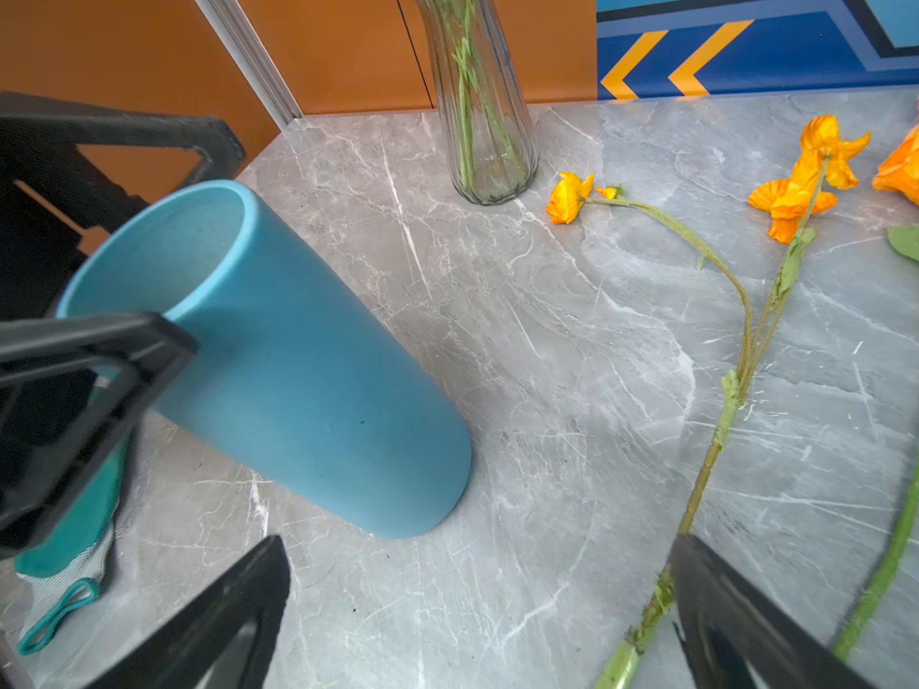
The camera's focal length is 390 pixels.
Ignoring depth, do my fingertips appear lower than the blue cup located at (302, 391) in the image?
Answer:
Yes.
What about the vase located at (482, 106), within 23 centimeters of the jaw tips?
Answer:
No.
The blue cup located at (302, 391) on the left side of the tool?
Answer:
Yes.
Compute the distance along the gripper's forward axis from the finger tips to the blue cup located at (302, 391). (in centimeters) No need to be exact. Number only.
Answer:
6
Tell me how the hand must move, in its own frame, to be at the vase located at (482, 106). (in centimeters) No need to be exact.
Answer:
right by 1, up by 10, forward by 37
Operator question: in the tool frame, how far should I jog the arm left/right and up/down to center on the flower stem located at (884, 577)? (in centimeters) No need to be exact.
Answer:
right by 20, down by 10
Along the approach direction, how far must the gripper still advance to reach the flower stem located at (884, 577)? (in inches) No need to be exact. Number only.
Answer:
2
